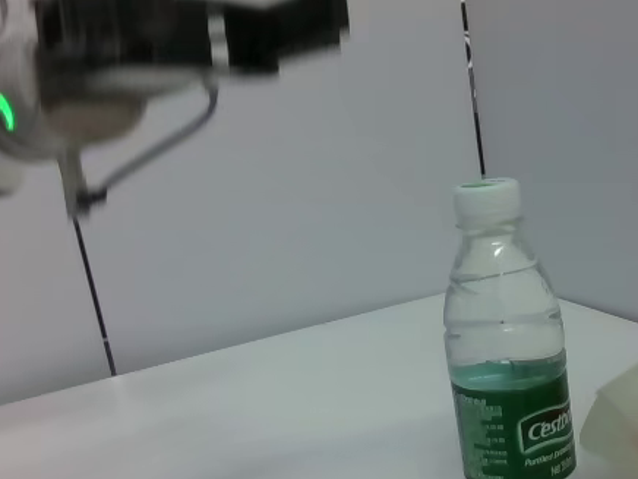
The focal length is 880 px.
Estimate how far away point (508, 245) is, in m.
0.422
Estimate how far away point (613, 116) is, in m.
0.728
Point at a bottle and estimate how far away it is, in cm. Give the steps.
Position in the image: (512, 374)
Opposite edges: (449, 365), (565, 351)
Span in the image = sqrt((565 - 449)**2 + (365 - 351)**2) = 117 px
Actual span ~ 5.7 cm
Distance = focal length * actual span / span in the image = 880 * 5.7 / 117 = 42.9 cm
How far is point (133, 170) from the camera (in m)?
0.814
